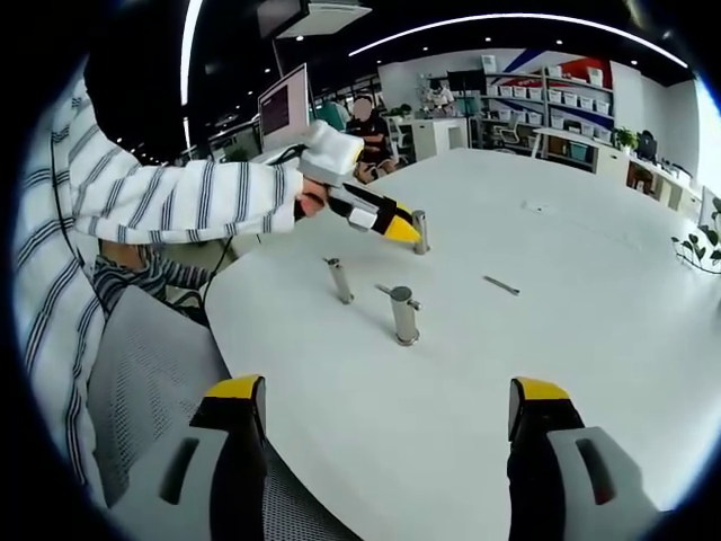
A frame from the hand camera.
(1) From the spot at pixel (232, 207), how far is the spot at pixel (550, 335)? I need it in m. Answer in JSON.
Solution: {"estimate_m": 0.399}
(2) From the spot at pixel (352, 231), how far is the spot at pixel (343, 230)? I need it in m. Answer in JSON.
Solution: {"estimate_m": 0.023}
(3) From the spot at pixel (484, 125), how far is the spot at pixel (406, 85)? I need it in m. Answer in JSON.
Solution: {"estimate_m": 2.123}
